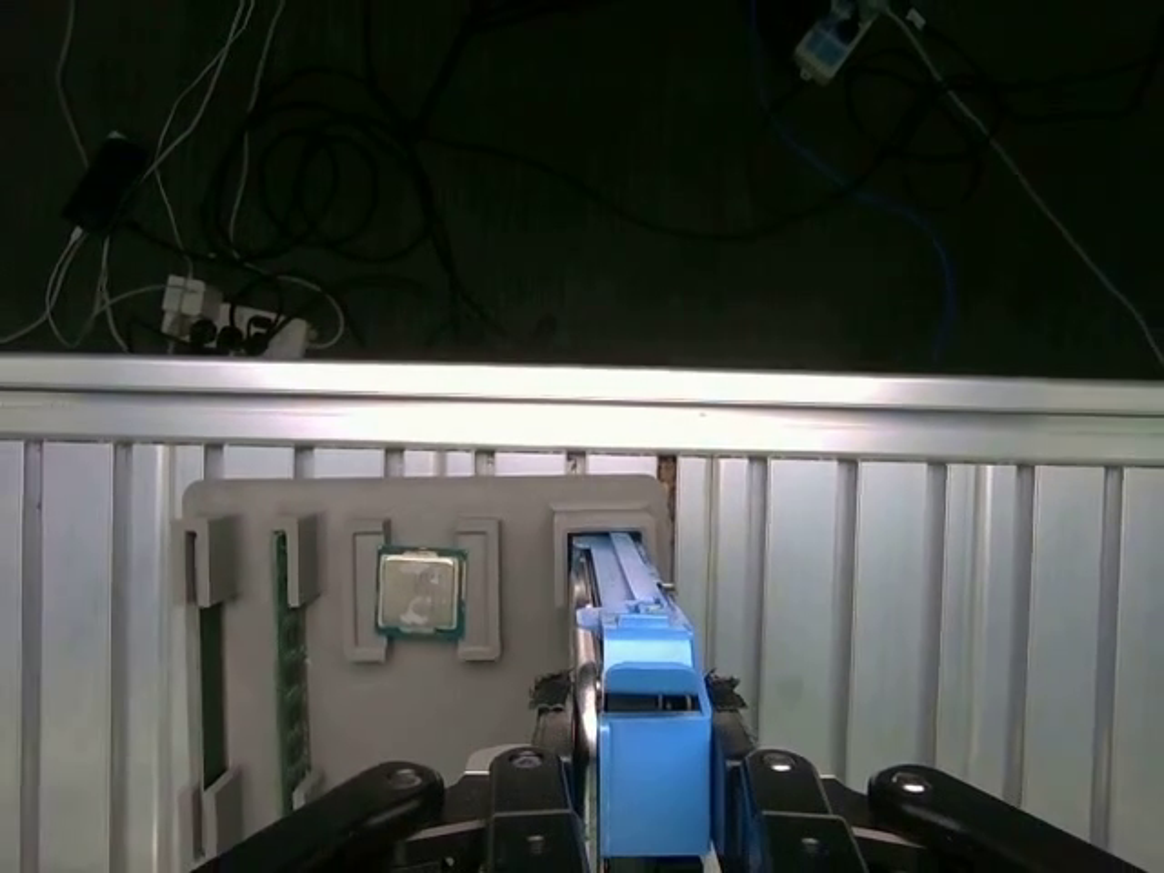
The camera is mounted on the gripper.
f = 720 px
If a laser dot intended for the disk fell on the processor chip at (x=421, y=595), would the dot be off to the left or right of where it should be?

Left

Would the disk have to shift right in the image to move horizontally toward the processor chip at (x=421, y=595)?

No

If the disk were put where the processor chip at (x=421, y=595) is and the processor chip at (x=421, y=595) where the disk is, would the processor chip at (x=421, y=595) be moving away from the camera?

No

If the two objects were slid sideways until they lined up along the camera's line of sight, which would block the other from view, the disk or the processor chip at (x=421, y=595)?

The disk

